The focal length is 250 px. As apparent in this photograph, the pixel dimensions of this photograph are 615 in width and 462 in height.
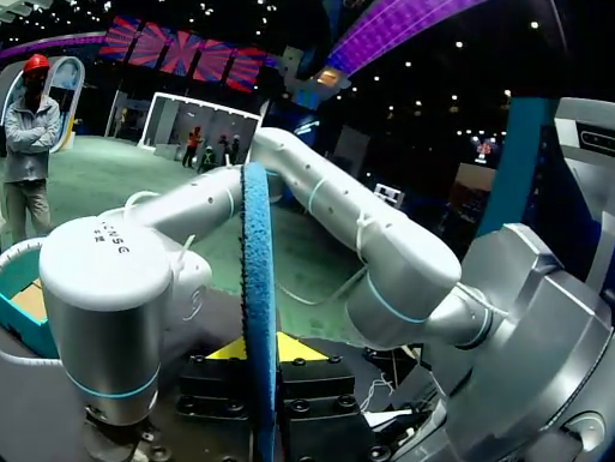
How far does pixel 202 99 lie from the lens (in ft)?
19.236

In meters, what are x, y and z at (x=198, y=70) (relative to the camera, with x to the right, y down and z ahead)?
(-2.836, -4.487, 5.490)

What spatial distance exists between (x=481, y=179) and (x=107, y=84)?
940.0cm

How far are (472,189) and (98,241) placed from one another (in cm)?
516.9

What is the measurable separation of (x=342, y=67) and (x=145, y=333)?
22.350 feet

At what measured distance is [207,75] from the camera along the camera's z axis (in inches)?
220.92

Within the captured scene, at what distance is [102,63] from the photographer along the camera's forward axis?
4.187m

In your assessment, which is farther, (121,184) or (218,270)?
(121,184)

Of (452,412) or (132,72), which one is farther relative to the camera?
(132,72)

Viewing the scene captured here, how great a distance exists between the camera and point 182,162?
6.453 meters

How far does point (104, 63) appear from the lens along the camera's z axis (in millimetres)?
4232

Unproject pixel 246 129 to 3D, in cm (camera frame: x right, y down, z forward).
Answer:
(-159.3, -277.7, 634.6)

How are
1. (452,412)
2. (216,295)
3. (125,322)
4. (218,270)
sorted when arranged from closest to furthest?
(125,322)
(452,412)
(216,295)
(218,270)

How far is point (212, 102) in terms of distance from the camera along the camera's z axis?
5964 mm

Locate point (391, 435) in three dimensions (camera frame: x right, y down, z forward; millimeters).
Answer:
(346, 754, 688)

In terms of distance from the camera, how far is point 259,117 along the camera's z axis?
625.6 centimetres

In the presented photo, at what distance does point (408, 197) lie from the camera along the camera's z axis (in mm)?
5476

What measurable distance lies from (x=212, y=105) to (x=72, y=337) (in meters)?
7.280

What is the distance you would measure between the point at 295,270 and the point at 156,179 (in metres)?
3.719

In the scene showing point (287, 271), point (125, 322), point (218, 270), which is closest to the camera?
point (125, 322)

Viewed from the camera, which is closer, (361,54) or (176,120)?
(361,54)

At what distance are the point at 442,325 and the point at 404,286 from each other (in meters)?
0.134

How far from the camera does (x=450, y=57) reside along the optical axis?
3.424 meters
